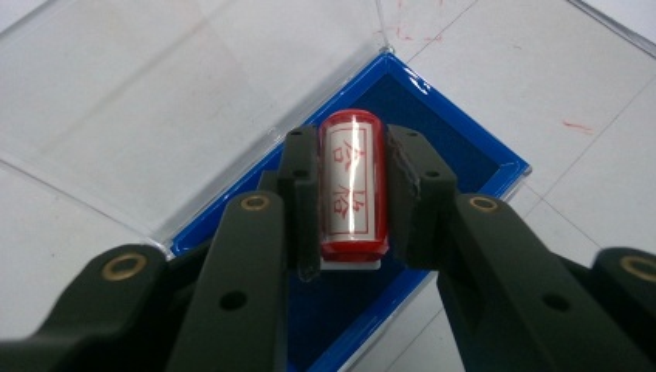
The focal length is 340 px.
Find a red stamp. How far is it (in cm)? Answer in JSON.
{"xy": [353, 186], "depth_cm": 10.4}
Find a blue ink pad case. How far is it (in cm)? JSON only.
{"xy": [455, 152], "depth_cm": 14.5}
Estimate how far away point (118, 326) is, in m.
0.050
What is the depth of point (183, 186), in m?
0.164
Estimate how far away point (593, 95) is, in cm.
16.4
